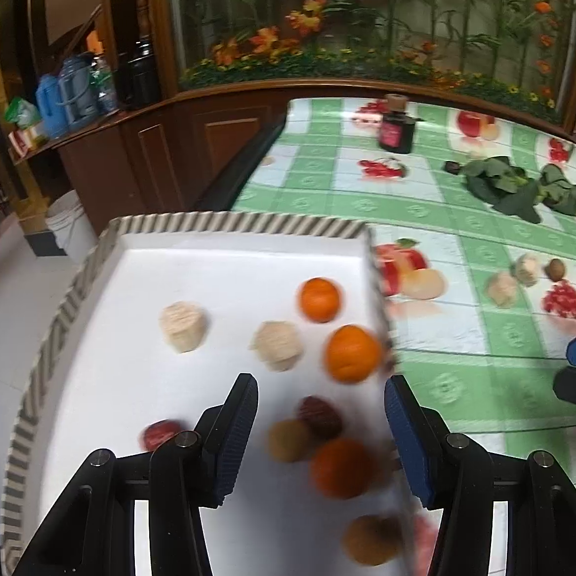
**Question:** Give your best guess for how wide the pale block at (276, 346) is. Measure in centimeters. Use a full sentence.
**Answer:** The span of the pale block at (276, 346) from edge to edge is 3.2 centimeters.

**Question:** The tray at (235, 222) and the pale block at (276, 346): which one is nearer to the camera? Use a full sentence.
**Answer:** Of the pale block at (276, 346) and the tray at (235, 222), the one nearer the lens is the pale block.

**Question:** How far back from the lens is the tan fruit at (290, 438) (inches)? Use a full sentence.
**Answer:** The tan fruit at (290, 438) lies at roughly 5.8 inches from the camera.

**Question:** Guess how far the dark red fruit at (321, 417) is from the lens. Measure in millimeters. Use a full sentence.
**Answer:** The distance from the camera to the dark red fruit at (321, 417) is 158 millimeters.

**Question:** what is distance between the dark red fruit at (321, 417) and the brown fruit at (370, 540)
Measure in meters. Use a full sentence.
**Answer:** Measured in 3D, the distance from the dark red fruit at (321, 417) to the brown fruit at (370, 540) is 0.072 meters.

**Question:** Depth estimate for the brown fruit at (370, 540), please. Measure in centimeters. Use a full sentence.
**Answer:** The z-distance from the camera to the brown fruit at (370, 540) is 11.2 centimeters.

